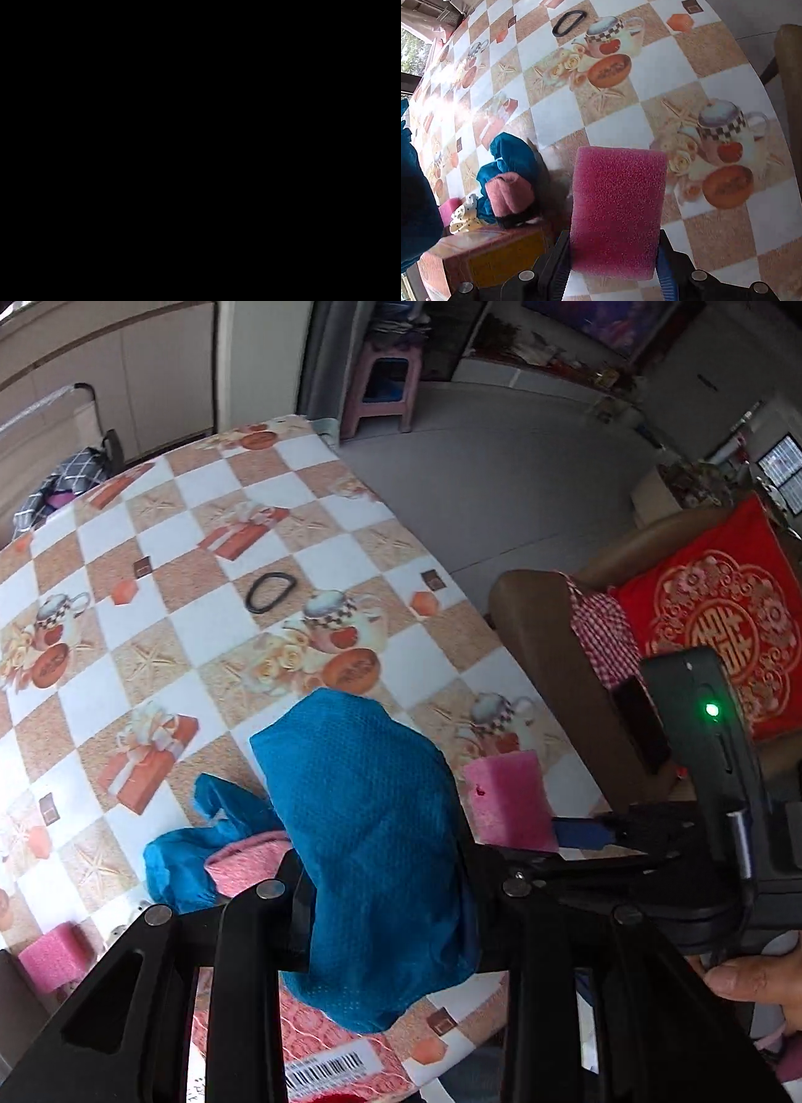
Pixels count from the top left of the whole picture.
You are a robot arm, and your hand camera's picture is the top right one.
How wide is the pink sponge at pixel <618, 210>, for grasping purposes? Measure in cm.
4.5 centimetres.

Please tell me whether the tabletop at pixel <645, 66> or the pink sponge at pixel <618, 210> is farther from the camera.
The tabletop.

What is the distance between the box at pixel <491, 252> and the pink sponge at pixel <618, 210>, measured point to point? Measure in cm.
13.1 centimetres.

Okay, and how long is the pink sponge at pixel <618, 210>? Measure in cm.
6.7 centimetres.

